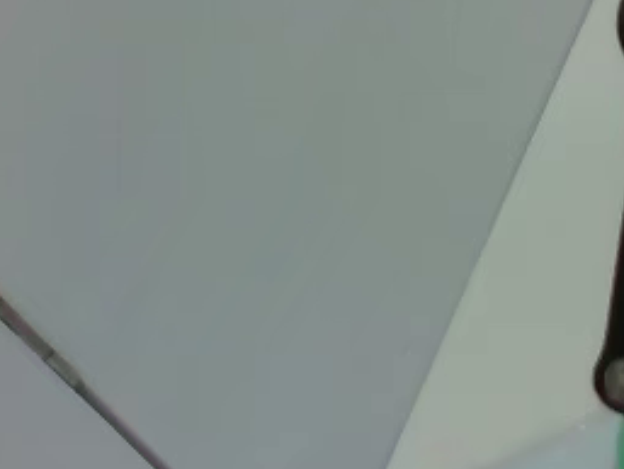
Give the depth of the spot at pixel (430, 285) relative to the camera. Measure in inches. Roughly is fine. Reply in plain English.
The camera is separated from the spot at pixel (430, 285) by 19 inches.

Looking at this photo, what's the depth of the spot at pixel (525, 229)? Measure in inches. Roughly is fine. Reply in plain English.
The spot at pixel (525, 229) is at a depth of 20 inches.

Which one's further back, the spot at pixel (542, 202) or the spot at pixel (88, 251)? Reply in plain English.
Of the spot at pixel (542, 202) and the spot at pixel (88, 251), the one sitting further away is the spot at pixel (542, 202).

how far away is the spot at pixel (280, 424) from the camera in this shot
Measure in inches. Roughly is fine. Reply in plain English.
The photo places the spot at pixel (280, 424) at a depth of 17 inches.

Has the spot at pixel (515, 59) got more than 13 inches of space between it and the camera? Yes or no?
yes

